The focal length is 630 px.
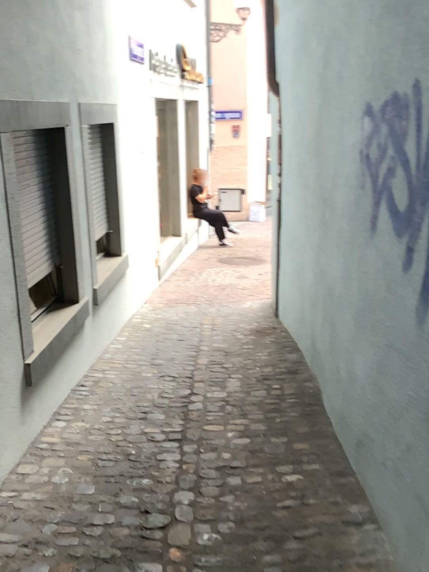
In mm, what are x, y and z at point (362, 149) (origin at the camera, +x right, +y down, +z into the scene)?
(679, -624, 2893)

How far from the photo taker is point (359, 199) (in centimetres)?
300

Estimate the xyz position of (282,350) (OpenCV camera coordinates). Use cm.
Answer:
(54, 51, 498)

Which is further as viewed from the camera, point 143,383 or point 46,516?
point 143,383

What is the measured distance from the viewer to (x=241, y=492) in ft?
9.50

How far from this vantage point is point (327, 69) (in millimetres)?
3600

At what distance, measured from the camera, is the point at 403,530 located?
229 centimetres

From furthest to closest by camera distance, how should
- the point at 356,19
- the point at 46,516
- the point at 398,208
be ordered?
the point at 356,19
the point at 46,516
the point at 398,208

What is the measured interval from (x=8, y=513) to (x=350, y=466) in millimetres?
1609

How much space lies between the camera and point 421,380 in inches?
86.2

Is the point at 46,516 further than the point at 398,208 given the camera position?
Yes

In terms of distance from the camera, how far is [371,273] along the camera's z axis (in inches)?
112

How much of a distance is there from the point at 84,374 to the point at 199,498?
71.0 inches

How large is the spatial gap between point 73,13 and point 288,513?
336 centimetres

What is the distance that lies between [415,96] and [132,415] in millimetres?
2448

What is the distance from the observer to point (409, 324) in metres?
2.32

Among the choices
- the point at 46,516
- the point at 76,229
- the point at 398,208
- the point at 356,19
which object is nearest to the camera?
the point at 398,208

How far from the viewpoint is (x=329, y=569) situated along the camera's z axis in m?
2.36

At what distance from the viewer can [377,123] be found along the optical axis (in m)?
2.63

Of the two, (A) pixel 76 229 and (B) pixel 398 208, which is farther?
(A) pixel 76 229

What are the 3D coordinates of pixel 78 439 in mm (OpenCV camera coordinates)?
(-745, 844, 3426)

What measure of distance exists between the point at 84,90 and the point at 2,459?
103 inches

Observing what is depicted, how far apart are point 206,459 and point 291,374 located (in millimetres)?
1393
